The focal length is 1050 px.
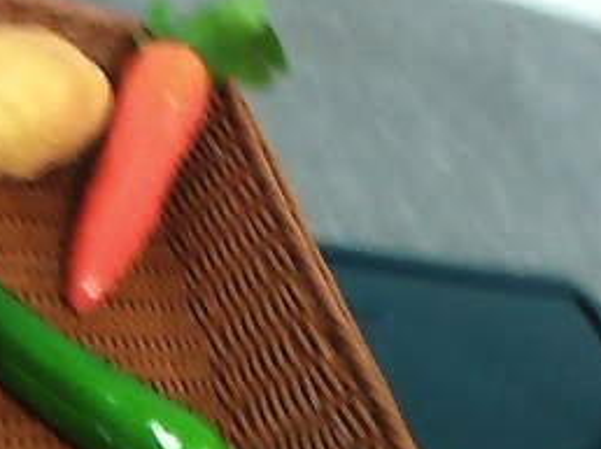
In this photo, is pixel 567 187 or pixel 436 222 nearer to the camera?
pixel 436 222

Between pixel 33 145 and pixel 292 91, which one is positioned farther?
pixel 292 91

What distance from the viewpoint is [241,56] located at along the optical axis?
1.615ft

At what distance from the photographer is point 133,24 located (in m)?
0.504

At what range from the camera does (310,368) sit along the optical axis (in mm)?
413

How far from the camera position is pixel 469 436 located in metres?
0.513

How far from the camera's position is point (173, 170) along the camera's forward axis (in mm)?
461

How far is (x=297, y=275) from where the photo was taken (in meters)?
0.438

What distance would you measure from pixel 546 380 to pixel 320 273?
0.664 ft

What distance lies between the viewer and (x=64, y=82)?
43.5 cm

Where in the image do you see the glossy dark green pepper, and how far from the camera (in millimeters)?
(68, 378), 353 millimeters

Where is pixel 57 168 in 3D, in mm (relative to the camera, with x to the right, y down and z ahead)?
(-111, -26, 481)

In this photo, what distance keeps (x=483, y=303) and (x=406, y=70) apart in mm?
252

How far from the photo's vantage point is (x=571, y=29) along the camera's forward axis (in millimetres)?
1077

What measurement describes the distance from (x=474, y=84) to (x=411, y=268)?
0.293 metres

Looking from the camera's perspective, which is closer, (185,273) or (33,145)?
(33,145)

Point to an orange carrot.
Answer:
(133,170)

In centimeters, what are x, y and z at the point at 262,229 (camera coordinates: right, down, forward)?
(-1.6, 0.2, 46.0)

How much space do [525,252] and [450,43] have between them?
0.260m

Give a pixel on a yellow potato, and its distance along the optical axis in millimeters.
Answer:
(5,101), 415 millimeters
